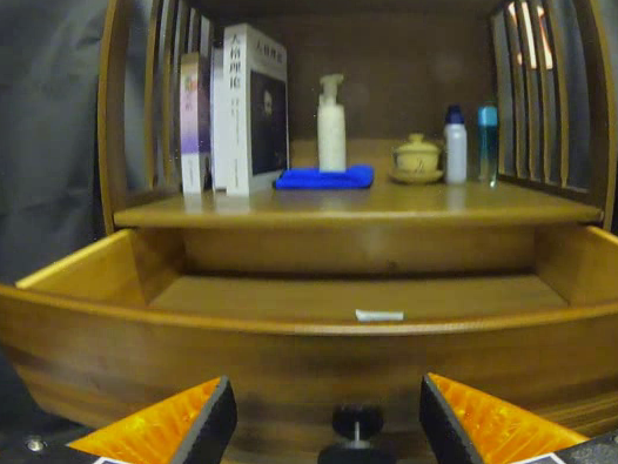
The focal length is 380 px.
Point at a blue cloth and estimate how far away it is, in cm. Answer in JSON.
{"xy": [300, 177], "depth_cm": 56.0}
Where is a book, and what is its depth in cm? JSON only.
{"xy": [253, 145], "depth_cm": 51.2}
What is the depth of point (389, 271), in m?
0.490
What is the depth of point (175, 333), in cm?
18.9
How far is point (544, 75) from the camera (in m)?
0.434
